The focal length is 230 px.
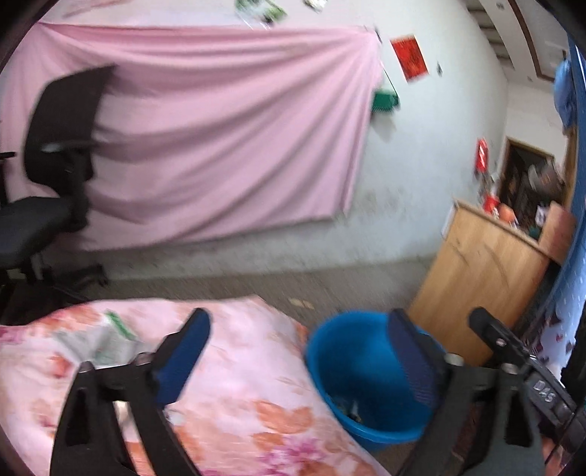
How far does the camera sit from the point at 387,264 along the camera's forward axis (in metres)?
1.755

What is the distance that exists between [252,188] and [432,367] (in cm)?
97.0

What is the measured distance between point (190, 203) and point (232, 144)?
0.980ft

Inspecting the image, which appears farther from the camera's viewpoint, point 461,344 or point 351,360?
point 461,344

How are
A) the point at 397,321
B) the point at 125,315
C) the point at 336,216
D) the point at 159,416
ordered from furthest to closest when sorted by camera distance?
the point at 336,216
the point at 125,315
the point at 397,321
the point at 159,416

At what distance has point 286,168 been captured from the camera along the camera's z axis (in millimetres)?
1005

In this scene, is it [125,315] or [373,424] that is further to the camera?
[373,424]

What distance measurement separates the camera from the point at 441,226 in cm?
200.9

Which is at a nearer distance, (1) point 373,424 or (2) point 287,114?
(1) point 373,424

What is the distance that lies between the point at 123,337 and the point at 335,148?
3.651 ft

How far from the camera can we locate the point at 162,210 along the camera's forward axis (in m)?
0.841

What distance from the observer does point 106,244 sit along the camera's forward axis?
74.7cm

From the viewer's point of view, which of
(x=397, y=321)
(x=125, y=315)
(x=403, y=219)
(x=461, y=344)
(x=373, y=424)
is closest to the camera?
(x=397, y=321)

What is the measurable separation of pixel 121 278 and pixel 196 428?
1102mm

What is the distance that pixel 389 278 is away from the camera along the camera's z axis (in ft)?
5.092

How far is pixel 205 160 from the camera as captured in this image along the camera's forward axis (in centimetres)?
84.9

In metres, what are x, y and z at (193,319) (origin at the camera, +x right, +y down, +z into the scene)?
(-0.044, 0.036, 0.091)

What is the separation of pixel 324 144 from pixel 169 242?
830mm

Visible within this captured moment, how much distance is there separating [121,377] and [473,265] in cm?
84.7

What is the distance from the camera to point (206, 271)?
1131 millimetres

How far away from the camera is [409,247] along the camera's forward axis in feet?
6.106

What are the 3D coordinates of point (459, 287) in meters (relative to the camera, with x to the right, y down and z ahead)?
(0.572, 0.164, 0.629)

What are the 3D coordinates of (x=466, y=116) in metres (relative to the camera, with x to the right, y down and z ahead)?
(1.677, -1.214, 1.536)
